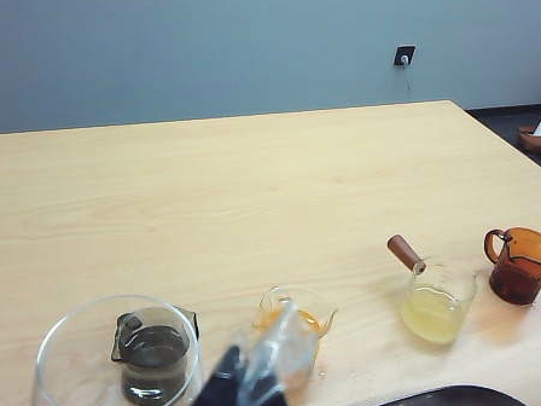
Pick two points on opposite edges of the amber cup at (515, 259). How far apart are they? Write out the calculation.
Actual size ≈ 7.9 cm
Edges: (493, 292), (535, 231)
Size in pixels = √((535 - 493)² + (292 - 231)²) = 74 px
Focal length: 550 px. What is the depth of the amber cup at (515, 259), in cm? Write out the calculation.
Distance = focal length · actual size / size in pixels = 550 · 7.9 / 74 = 58.7 cm
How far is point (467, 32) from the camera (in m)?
2.53
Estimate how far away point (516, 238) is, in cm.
59.2
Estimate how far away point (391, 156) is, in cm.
81.6
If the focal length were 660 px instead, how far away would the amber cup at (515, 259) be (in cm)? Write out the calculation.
Distance = focal length · actual size / size in pixels = 660 · 7.9 / 74 = 70.5 cm
